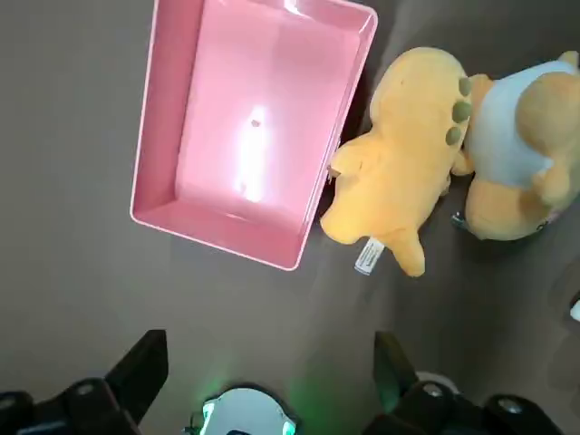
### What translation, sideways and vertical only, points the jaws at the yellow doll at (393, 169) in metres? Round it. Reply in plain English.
You point straight at the yellow doll at (393, 169) after moving 0.12 meters to the right and 0.08 meters up.

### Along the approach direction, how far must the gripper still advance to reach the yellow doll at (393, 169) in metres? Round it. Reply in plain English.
Only counting the approach direction, the yellow doll at (393, 169) is forward of the fingertip plane by 0.25 meters.

